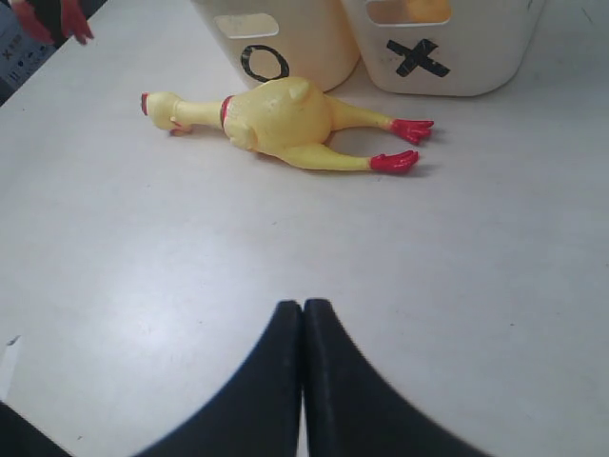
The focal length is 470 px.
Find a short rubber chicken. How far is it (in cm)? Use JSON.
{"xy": [284, 119], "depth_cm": 46.0}
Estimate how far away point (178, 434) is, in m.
0.064
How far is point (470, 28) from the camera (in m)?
0.399
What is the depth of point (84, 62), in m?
0.870
